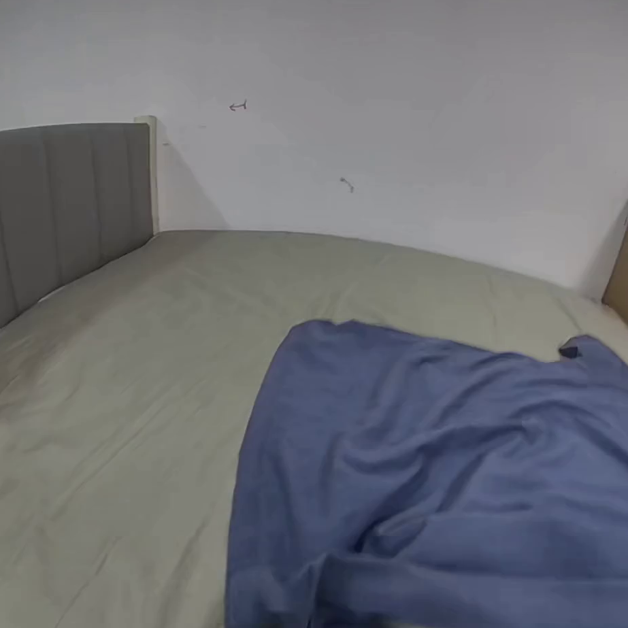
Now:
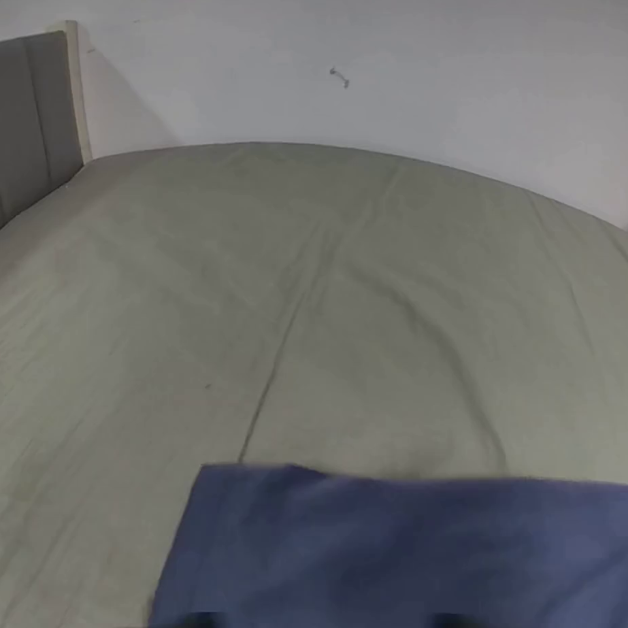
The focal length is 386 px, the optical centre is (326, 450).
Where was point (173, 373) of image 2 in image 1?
[257, 334]
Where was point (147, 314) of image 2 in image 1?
[237, 313]
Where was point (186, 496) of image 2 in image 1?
[268, 371]
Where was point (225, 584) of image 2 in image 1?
[288, 394]
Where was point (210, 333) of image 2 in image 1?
[274, 322]
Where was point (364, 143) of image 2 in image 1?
[364, 235]
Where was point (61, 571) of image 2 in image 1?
[201, 392]
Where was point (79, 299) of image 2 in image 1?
[191, 304]
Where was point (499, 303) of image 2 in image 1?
[439, 320]
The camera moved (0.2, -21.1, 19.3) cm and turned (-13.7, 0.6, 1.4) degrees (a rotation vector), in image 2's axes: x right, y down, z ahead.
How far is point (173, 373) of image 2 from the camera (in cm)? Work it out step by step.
Same point in image 1: (257, 334)
Lens distortion: too large to triangulate
Estimated depth ~ 24.8 cm
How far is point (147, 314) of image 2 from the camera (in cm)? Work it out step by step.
Same point in image 1: (237, 313)
Lens distortion: too large to triangulate
Estimated depth ~ 28.2 cm
